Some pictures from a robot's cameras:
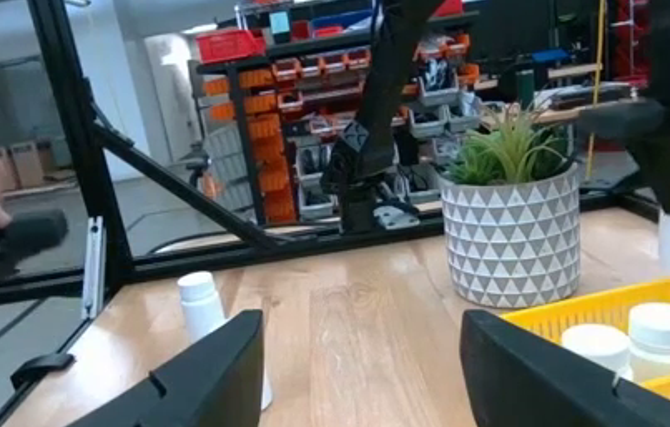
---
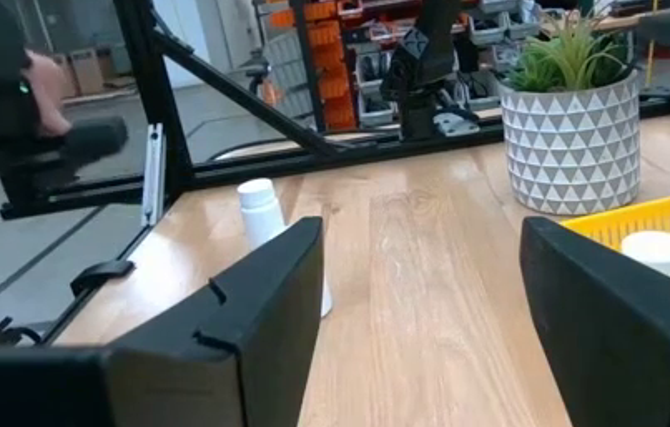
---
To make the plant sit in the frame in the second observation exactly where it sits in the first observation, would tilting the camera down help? no
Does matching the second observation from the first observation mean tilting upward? no
